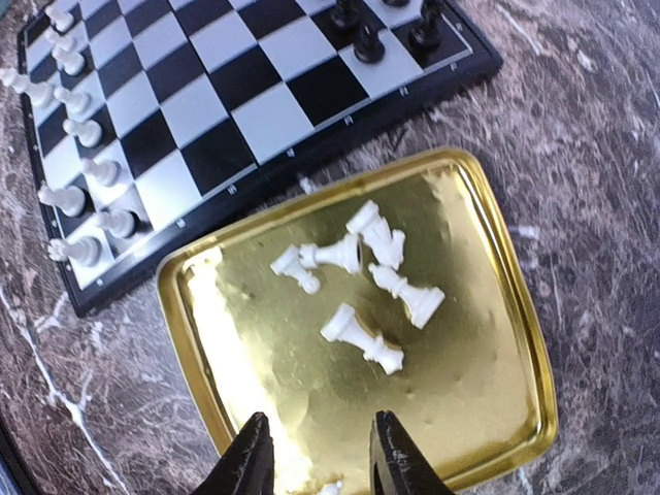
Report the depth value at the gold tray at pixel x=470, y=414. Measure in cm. approximately 16 centimeters
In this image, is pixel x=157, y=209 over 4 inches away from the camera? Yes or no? yes
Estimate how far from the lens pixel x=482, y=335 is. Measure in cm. approximately 16 centimeters
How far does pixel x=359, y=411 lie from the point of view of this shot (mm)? approximately 168 millimeters
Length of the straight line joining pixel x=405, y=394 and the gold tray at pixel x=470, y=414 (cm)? approximately 4 centimeters
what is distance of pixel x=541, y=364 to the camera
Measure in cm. approximately 15 centimeters
